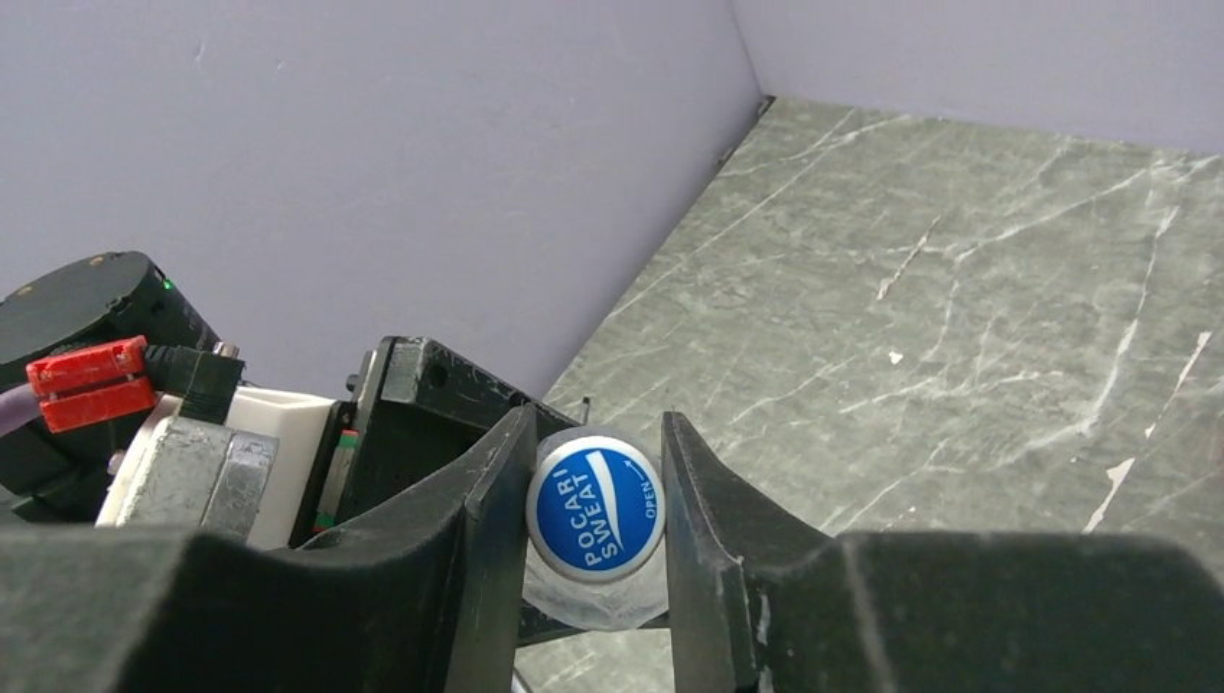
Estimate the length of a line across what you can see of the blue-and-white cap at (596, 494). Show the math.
True size ~ 2.8 cm
Endpoints: (596, 436), (596, 582)
Size in pixels = 582 - 436 = 146 px
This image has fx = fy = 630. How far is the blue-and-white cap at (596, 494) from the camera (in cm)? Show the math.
Distance = focal length * true size / size in pixels = 630 * 2.8 / 146 = 12.1 cm
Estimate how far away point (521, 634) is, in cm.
20.4
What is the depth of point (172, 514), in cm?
12.7
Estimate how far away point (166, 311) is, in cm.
19.8
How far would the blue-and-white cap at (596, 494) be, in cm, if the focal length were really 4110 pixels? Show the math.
Distance = focal length * true size / size in pixels = 4110 * 2.8 / 146 = 78.8 cm
